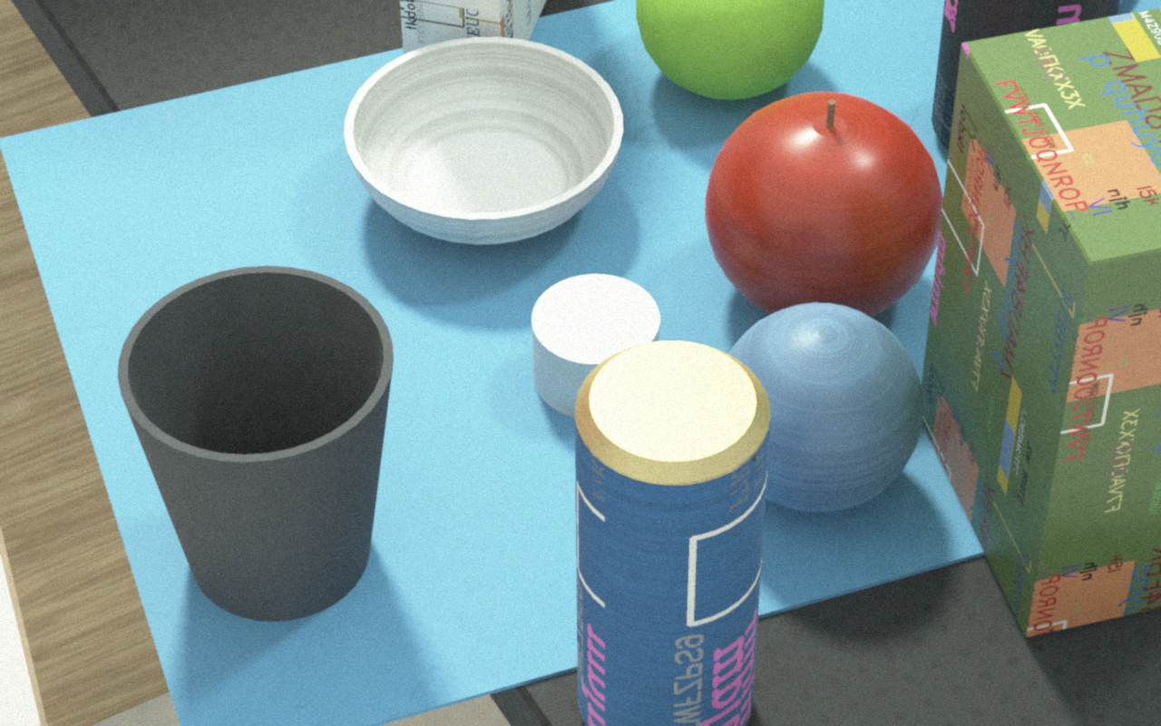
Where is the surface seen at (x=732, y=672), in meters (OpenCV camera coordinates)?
(0.044, 0.089, 0.802)

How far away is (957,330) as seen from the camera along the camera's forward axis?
868 millimetres

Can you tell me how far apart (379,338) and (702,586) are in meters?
0.14

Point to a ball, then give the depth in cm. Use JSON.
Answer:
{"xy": [833, 404], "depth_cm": 85.1}

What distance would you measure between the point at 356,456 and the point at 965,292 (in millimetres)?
194

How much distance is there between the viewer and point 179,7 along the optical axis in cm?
108.6

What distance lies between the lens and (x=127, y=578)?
1.72 meters

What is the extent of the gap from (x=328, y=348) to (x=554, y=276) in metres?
0.14

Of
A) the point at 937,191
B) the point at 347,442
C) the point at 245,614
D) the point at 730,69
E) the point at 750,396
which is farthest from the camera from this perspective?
the point at 730,69

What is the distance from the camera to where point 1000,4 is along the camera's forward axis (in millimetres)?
951

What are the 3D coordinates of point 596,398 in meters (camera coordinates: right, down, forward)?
(0.004, 0.010, 0.748)

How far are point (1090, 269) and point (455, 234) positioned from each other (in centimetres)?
27.9

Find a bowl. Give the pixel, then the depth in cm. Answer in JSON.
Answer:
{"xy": [483, 138], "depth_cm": 102.2}

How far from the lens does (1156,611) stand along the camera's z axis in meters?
0.87

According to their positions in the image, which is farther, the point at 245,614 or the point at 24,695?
the point at 24,695

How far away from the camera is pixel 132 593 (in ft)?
5.67

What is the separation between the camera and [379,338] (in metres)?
0.83

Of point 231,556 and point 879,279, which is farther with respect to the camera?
point 879,279

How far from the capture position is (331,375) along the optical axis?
0.87 metres
